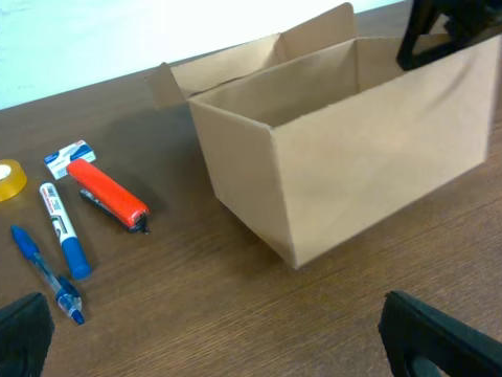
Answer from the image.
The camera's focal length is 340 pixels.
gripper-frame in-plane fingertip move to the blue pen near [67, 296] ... Left: 11.8 cm, then down: 11.8 cm.
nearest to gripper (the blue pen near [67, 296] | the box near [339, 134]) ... The box.
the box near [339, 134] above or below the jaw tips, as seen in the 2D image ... Above.
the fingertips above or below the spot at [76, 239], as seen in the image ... Below.
